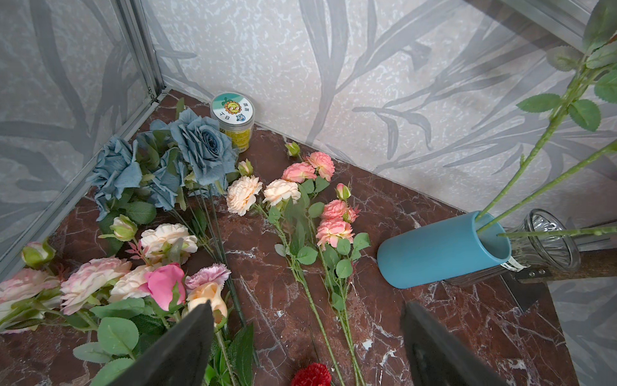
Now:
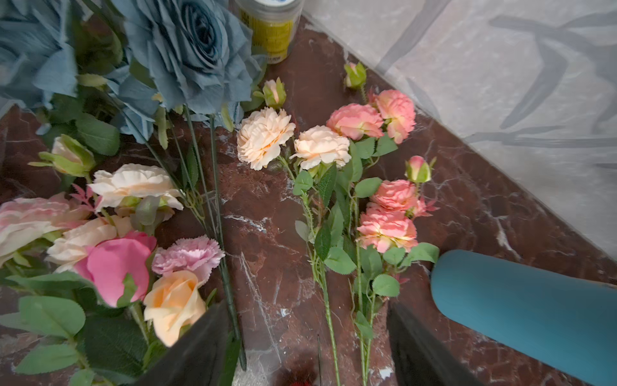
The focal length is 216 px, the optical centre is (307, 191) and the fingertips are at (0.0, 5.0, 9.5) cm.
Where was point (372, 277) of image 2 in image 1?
[334, 267]
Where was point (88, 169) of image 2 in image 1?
[134, 234]
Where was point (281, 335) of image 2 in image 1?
[281, 331]
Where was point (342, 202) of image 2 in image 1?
[302, 221]
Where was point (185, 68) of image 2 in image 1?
[204, 160]
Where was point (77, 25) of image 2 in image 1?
[137, 153]
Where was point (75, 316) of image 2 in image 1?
[132, 334]
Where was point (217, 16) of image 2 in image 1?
[216, 135]
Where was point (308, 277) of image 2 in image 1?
[292, 282]
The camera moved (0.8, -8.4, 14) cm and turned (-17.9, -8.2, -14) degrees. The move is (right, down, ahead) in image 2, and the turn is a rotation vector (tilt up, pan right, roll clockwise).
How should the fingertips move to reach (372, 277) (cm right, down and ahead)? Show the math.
Match in image 1: (334, 267)
Lens distortion: small
Without the rotation = (334, 267) rotated by (17.9, 8.2, 14) degrees = (353, 206)
Parallax in y = 206 − 277 = -71 px
Pixels from centre = 206 − 191 = 15 px
Depth = (focal length × move down − pixels from centre × move ahead) / parallax = (216 × (-8.4) − 15 × 14) / (-71) = (-1814.4 − 210) / (-71) = -2024.4 / (-71) = 28.5 cm
Right of the camera ≈ 8.6 cm
Down from the camera ≈ 10.5 cm
Offset = (right, down, depth) − fingertips = (8.6, 10.5, 28.5) − (0.0, 5.0, 9.5) = (8.6, 5.5, 19.0) cm
Would the fingertips close on that exact spot? no
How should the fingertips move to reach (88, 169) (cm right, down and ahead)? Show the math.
Match in image 1: (134, 234)
Lens distortion: small
Without the rotation = (134, 234) rotated by (17.9, 8.2, 14) degrees = (181, 129)
Parallax in x = 181 − 88 = 93 px
Pixels from centre = 181 − 307 = -126 px
Depth = (focal length × move right − pixels from centre × move ahead) / parallax = (216 × 0.8 − (-126) × 14) / 93 = (172.8 − (-1764)) / 93 = 1936.8 / 93 = 20.8 cm
Right of the camera = (x − centre x) × depth / focal length = (88 − 307) × 20.8 / 216 = -21.1 cm
Down from the camera = (y − centre y) × depth / focal length = (169 − 191) × 20.8 / 216 = -2.1 cm
Offset = (right, down, depth) − fingertips = (-21.1, -2.1, 20.8) − (0.0, 5.0, 9.5) = (-21.1, -7.1, 11.3) cm
Would the fingertips close on that exact spot? no
